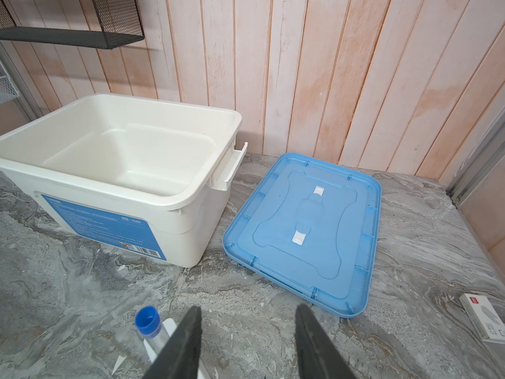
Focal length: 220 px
With respect to the gripper tips, the lateral displacement of the blue cap at pixel (146, 318) is 7.3cm left.
Looking through the camera, the blue cap at pixel (146, 318) is about 16.3cm away.
Relative to where the jaws point in the wrist view, the blue cap at pixel (146, 318) is 6.5cm down.
